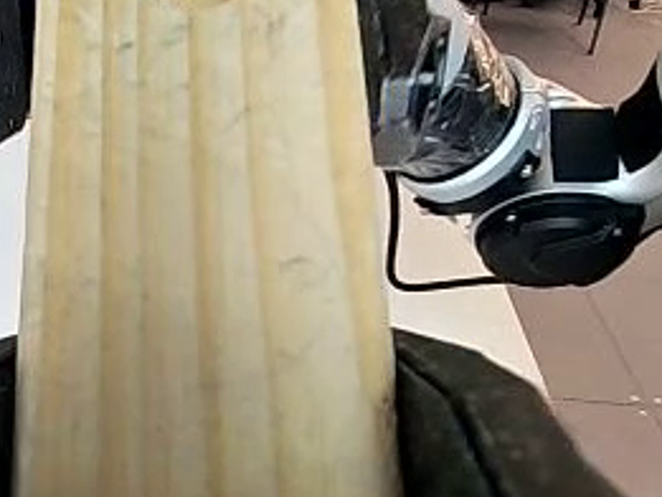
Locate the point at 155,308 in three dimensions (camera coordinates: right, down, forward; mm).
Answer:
(-18, 6, 78)

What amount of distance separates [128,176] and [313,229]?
21mm

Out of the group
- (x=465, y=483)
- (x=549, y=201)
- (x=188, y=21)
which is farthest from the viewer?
(x=549, y=201)

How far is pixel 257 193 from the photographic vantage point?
8.5 cm

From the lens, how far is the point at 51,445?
7.1 centimetres

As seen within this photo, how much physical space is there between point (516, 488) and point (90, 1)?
72mm

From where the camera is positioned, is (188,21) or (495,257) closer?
(188,21)

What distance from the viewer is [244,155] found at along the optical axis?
8.6 cm

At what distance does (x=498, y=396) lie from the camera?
7.4 centimetres

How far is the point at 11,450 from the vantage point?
0.074 m

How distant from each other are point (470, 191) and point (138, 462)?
12.53 inches

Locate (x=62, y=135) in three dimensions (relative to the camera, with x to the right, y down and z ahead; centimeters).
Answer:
(-3.1, -1.3, 8.5)

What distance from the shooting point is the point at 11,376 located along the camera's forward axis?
0.252 feet

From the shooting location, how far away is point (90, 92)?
87 millimetres

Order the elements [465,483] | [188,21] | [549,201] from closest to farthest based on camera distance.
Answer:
1. [465,483]
2. [188,21]
3. [549,201]

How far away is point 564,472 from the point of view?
0.065 meters

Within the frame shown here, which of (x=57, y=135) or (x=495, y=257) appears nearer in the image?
(x=57, y=135)

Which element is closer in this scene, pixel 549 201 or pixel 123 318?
pixel 123 318

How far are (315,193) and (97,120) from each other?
0.026 metres

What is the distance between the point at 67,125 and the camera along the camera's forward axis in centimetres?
8.6

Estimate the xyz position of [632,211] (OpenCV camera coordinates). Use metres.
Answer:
(0.129, -0.015, 0.376)
